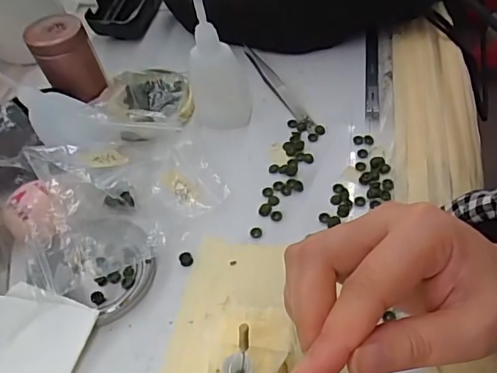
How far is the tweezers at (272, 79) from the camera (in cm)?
41.7
